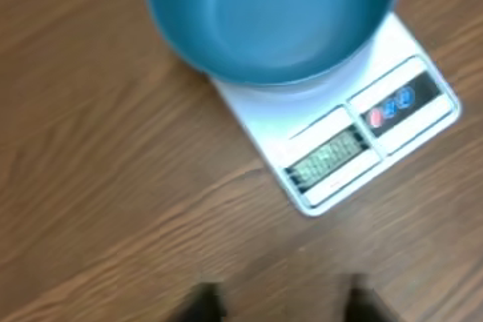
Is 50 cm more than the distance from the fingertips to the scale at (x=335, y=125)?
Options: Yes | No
Yes
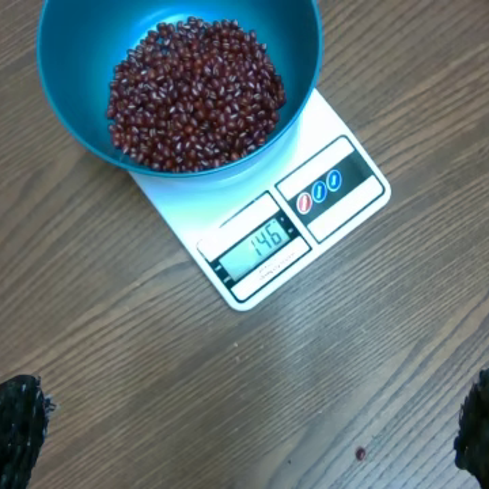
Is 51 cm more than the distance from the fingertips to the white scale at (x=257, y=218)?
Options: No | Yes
Yes
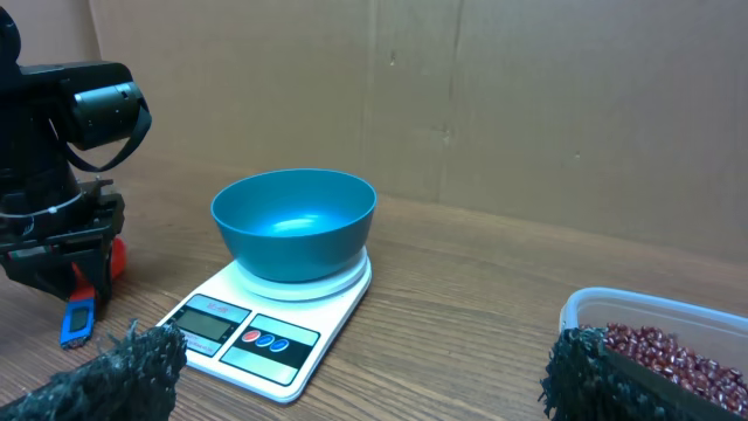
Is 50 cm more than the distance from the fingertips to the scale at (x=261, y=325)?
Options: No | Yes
Yes
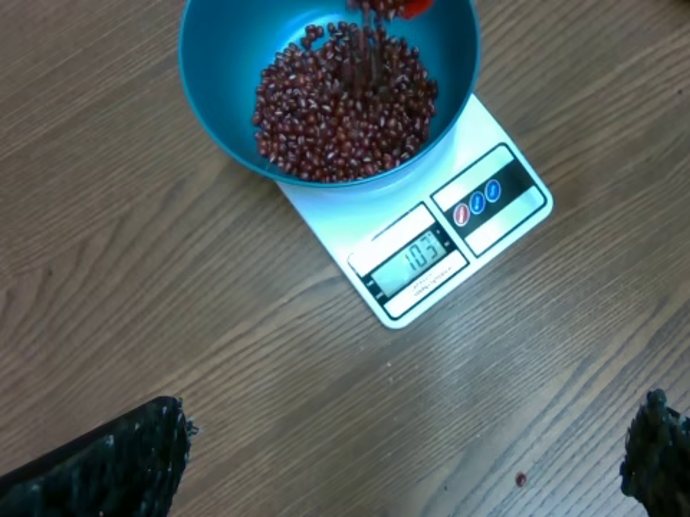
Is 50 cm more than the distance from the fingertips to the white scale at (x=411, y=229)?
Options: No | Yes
Yes
